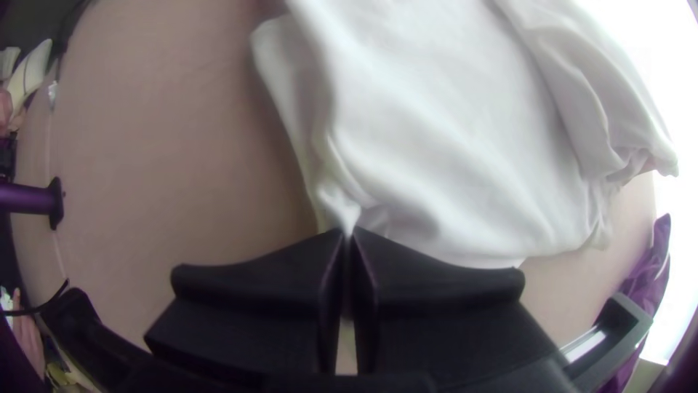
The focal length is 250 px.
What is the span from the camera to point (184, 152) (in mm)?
131

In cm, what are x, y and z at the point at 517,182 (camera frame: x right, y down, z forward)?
(10.1, 0.9, 12.6)

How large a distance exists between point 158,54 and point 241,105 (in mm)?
104

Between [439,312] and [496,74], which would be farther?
[496,74]

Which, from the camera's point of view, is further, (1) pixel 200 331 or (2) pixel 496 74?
(2) pixel 496 74

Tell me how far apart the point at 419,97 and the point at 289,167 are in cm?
7.9

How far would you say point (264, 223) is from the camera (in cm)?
12.7

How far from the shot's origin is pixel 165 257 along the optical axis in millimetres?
120

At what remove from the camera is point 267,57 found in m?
0.131

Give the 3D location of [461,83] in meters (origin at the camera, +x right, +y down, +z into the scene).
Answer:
(0.067, -0.050, 0.133)

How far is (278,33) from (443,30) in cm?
10.3

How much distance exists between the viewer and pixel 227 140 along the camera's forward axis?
0.133m

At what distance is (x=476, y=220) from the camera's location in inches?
4.79

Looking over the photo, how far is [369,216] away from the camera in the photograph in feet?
0.390

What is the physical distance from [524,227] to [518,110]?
0.247 ft

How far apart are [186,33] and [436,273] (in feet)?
0.712

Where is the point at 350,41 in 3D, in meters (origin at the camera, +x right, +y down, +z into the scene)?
(0.000, -0.070, 0.129)

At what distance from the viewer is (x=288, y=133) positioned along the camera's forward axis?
13.4 centimetres

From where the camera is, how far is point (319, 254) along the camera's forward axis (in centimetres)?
6.7

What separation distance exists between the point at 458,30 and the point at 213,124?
0.549 ft

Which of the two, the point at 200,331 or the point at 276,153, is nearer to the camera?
the point at 200,331
